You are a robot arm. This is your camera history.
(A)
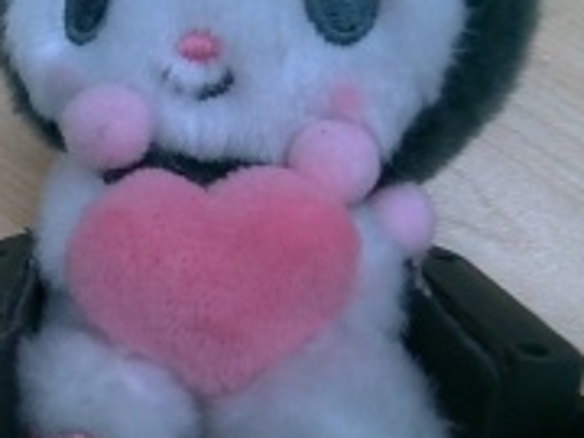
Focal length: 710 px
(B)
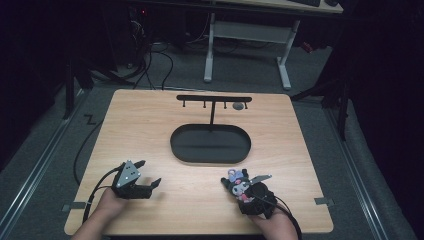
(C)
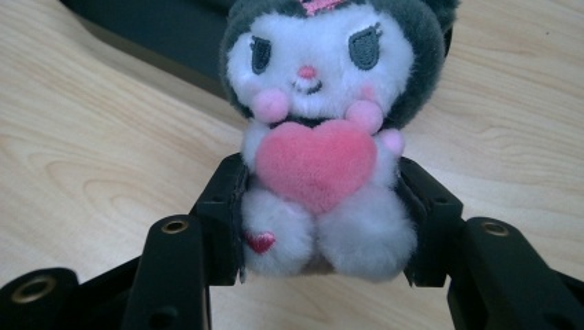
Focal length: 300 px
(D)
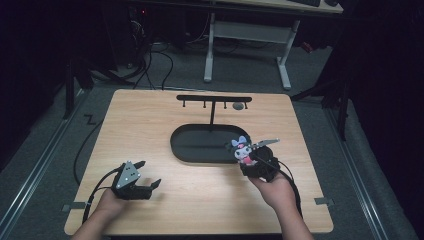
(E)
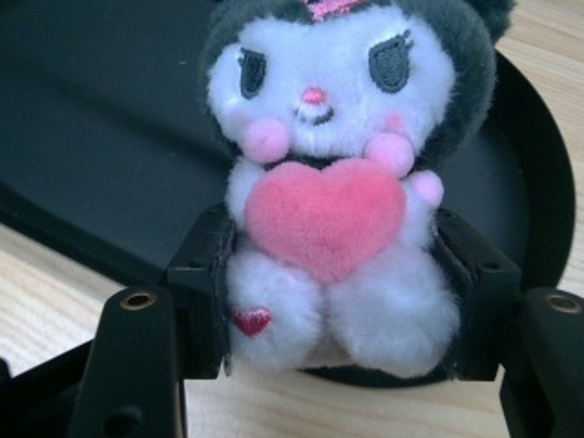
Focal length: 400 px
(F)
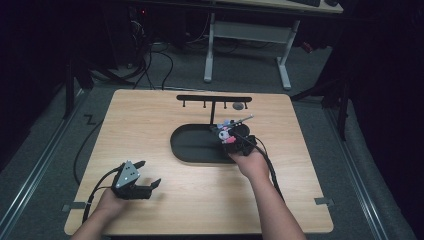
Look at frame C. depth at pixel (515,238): 3 inches
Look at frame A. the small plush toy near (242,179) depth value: 3 inches
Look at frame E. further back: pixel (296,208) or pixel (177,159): pixel (177,159)
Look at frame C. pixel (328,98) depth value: 3 inches
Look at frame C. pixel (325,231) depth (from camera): 3 inches
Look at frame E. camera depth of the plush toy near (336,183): 3 inches
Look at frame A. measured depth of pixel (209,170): 3 inches
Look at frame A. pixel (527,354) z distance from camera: 3 inches
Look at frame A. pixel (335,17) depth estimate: 3 inches
